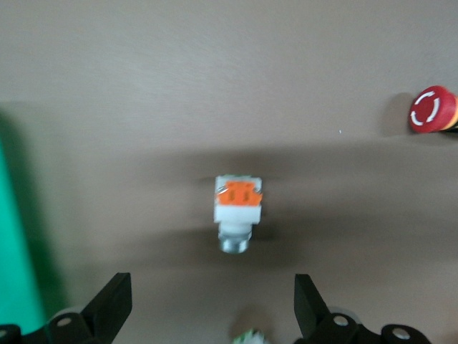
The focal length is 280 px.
left or right of the jaws: the black-bodied red-capped button seen at [433, 109]
=> Right
Robot self-check: advance 100 millimeters in gripper direction; still short of the black-bodied red-capped button seen at [433, 109]?
=> Nope
In the wrist camera, up or down from the end effector centerline, how far is the black-bodied red-capped button seen at [433, 109]? (Unit: millimetres)
=> Up: 109 millimeters
